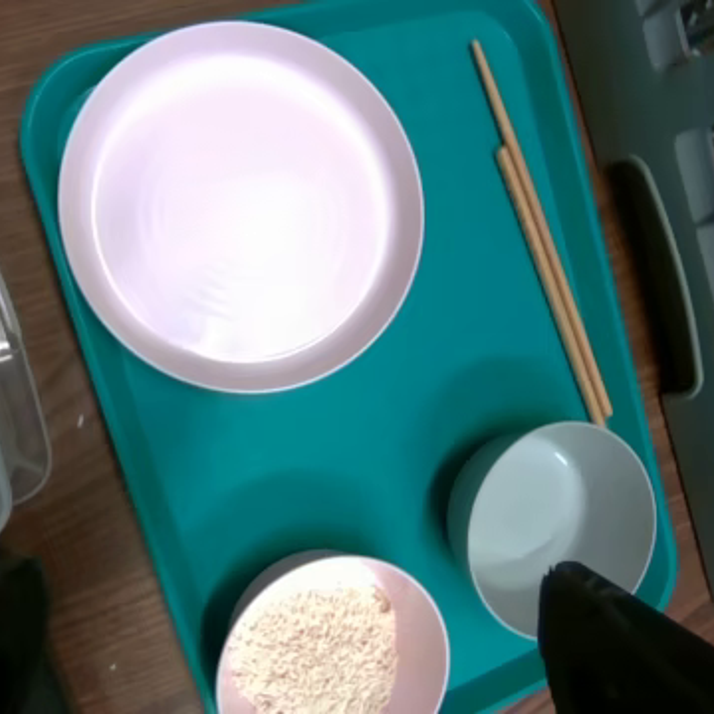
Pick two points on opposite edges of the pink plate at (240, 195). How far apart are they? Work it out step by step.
Real size ~ 18.9 cm
Edges: (60, 207), (421, 207)
Apparent size = 421 - 60 = 361 px
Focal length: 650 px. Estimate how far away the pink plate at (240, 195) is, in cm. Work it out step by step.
Distance = focal length * real size / apparent size = 650 * 18.9 / 361 = 34.0 cm
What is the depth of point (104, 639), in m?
0.338
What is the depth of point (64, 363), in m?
0.327
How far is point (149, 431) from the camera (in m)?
0.337
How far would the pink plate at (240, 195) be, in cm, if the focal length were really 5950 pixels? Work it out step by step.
Distance = focal length * real size / apparent size = 5950 * 18.9 / 361 = 311.5 cm
